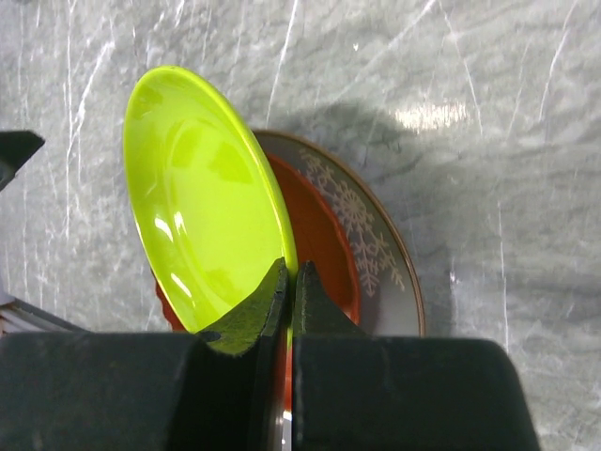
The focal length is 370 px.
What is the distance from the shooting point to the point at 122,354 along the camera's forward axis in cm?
3.3

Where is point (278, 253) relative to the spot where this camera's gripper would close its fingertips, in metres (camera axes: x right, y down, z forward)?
(-0.008, -0.005, 0.016)

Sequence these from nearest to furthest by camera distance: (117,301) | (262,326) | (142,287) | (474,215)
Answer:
1. (262,326)
2. (474,215)
3. (142,287)
4. (117,301)

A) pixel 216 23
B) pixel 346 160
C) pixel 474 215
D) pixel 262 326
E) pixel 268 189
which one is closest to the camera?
pixel 262 326

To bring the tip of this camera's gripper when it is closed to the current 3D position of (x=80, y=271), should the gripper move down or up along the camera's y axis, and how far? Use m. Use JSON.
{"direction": "down", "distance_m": 0.040}

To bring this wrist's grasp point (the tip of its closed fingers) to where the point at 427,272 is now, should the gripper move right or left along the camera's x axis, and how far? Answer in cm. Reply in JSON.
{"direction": "right", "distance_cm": 6.8}

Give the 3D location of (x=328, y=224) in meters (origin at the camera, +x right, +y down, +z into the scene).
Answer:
(0.010, 0.000, 0.189)

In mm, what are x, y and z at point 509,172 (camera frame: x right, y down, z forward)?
(91, -23, 165)

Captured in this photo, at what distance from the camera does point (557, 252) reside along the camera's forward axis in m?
0.159

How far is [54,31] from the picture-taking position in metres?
0.395

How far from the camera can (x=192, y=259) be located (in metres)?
0.226

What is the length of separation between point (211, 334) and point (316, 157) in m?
0.134

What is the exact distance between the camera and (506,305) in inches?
6.85

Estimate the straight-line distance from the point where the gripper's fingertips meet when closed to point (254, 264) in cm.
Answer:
4.1

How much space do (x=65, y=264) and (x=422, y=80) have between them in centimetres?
48.6

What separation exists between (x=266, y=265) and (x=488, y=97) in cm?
12.8

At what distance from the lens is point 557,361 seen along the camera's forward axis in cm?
16.5

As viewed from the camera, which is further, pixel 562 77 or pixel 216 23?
pixel 216 23

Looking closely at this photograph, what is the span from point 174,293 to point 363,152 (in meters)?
0.143

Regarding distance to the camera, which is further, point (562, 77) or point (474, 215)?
point (474, 215)

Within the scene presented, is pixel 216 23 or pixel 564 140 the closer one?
pixel 564 140

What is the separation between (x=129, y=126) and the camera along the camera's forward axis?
19.9cm

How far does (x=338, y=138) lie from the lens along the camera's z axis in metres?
0.213

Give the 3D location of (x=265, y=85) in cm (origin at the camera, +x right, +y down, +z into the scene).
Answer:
(-2.8, -9.0, 23.9)

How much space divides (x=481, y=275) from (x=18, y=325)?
744mm

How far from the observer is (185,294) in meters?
0.228

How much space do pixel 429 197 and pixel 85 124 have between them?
1.202 feet
